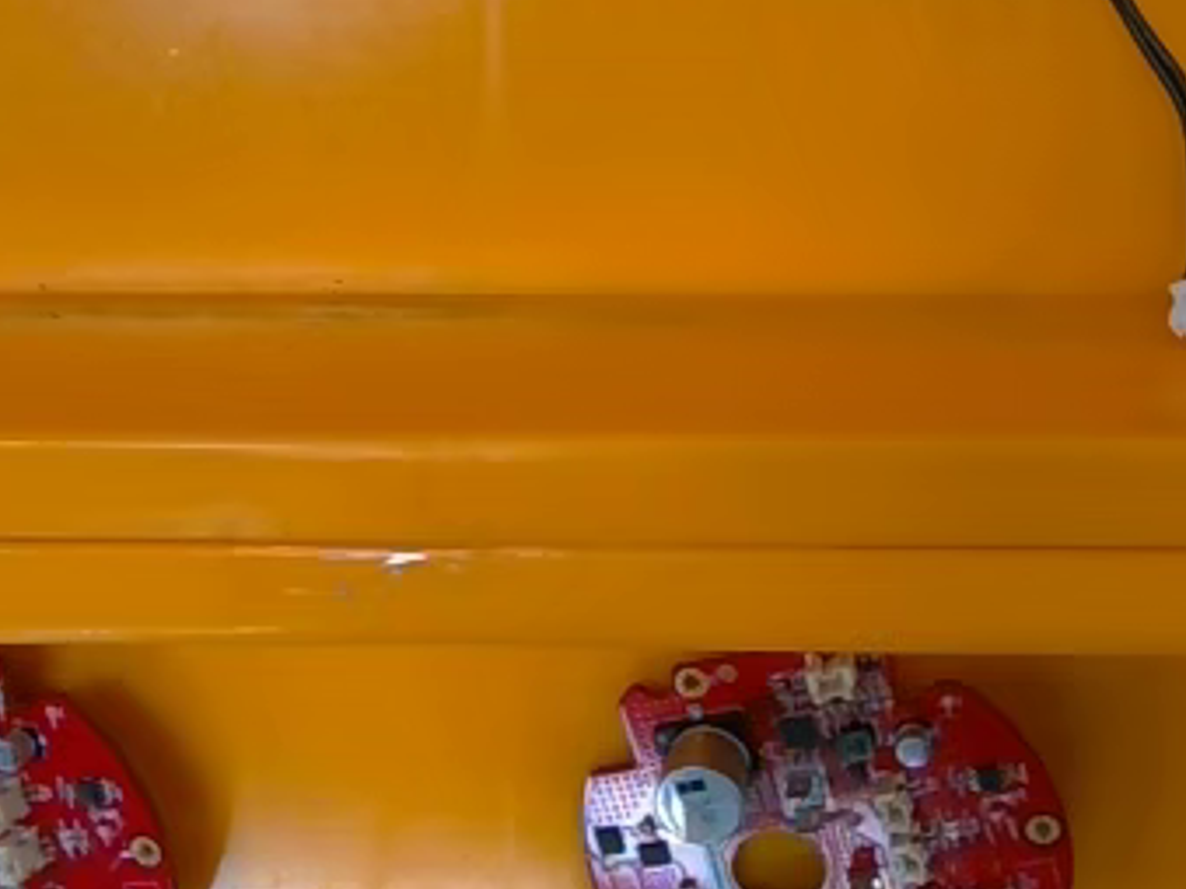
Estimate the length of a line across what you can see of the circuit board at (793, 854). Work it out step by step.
Physical span: about 9.0 cm
Edges: (588, 849), (1067, 862)
Span in the image = sqrt((1067 - 588)^2 + (862 - 849)^2) = 479 px
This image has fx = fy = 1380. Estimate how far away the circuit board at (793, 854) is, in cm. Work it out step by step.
Depth = focal length * physical span / span in the image = 1380 * 9.0 / 479 = 25.9 cm
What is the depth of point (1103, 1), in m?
0.221
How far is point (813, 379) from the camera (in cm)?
20.1
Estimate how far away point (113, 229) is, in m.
0.237
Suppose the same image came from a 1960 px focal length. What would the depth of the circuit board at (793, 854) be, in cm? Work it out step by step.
Depth = focal length * physical span / span in the image = 1960 * 9.0 / 479 = 36.8 cm
